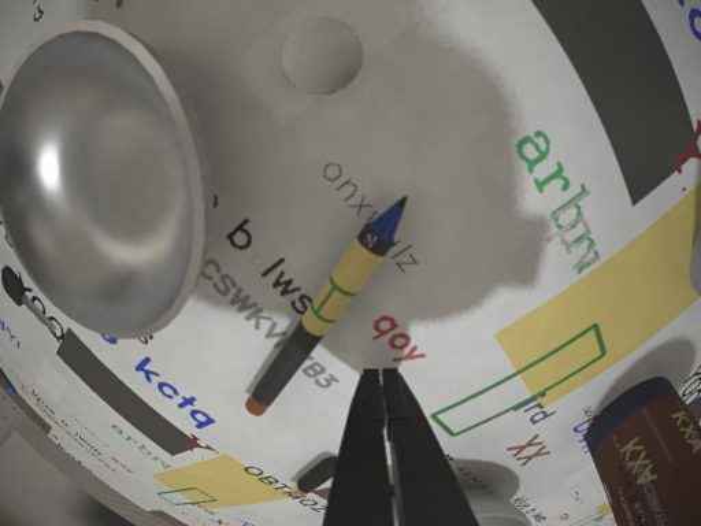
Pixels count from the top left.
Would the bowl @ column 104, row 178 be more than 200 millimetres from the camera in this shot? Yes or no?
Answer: no
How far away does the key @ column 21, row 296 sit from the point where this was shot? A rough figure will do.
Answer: 136 millimetres
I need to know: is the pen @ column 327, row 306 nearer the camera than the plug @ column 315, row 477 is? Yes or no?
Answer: yes
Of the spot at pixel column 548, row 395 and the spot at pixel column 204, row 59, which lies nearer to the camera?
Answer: the spot at pixel column 204, row 59
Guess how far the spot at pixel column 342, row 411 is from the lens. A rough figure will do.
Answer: 145 millimetres
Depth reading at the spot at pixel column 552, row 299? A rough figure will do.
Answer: 110 millimetres
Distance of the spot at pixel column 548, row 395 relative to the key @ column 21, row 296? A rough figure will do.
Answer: 296 millimetres
